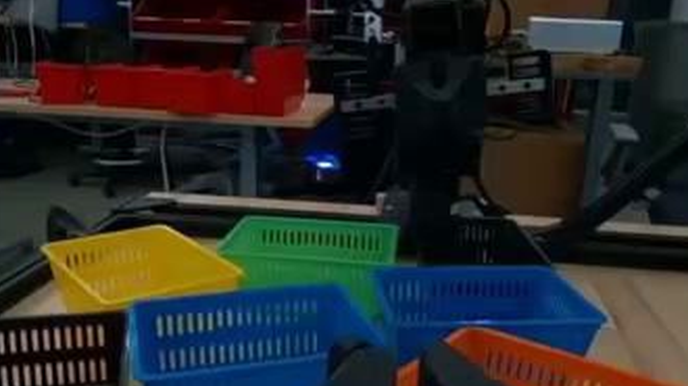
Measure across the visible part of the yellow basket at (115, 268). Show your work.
True size ≈ 13.0 cm
Edge pixels: (56, 280), (214, 253)
Size in the image = sqrt((214 - 56)^2 + (280 - 253)^2) = 160 px
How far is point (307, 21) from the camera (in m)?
3.508
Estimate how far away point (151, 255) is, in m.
0.622
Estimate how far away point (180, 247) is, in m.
0.597
